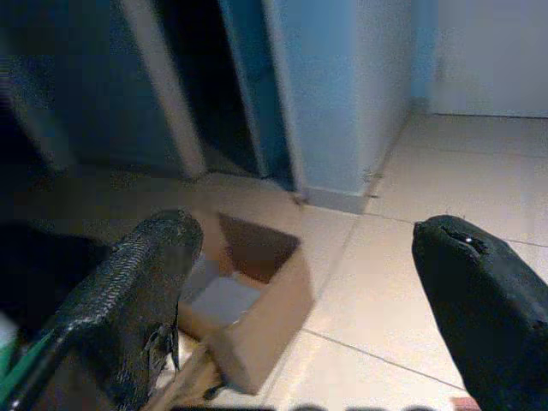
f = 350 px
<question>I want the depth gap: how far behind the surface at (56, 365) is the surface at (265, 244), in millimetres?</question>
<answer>around 867 mm</answer>
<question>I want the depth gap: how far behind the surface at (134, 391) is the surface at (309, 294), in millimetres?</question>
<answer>around 874 mm</answer>
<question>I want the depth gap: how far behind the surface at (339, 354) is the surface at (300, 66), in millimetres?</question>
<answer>around 141 mm</answer>
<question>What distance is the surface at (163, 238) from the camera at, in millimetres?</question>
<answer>around 79 mm</answer>
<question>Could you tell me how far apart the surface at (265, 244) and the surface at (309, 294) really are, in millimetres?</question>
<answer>around 180 mm</answer>
